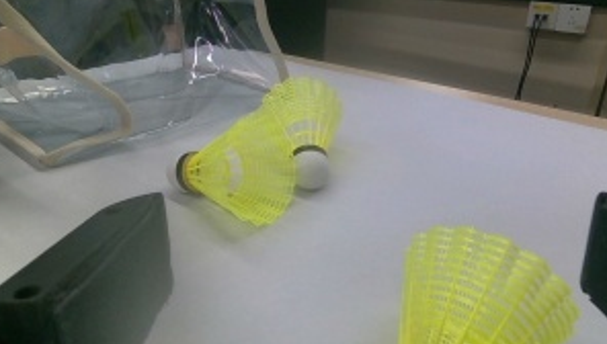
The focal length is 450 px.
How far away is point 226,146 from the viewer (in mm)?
258

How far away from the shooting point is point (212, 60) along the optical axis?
41.6cm

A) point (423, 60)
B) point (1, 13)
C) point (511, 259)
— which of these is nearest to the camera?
point (511, 259)

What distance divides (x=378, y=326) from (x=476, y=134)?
238 mm

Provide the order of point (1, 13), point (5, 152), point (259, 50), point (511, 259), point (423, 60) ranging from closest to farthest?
point (511, 259), point (1, 13), point (5, 152), point (259, 50), point (423, 60)

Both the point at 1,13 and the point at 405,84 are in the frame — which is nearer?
the point at 1,13

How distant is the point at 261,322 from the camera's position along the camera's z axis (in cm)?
19.6

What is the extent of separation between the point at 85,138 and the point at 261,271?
23.2 centimetres

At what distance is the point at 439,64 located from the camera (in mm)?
1503

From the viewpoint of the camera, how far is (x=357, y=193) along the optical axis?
29.4 centimetres

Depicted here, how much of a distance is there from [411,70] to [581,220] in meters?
1.403

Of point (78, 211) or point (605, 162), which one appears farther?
point (605, 162)

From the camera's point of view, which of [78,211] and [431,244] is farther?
[78,211]

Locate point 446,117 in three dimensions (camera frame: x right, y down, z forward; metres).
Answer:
(0.134, -0.051, 0.411)

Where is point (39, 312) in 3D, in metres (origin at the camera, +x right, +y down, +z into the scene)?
(-0.032, 0.017, 0.057)

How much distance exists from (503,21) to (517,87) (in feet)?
0.670

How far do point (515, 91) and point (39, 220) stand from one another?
138.7cm

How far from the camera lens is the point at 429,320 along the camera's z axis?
0.144m

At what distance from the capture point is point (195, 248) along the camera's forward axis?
0.808 feet

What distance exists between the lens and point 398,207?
0.277 metres

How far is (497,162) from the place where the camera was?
1.072 ft

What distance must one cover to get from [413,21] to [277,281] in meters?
1.471

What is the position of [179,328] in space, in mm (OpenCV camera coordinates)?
(-53, 68, 195)
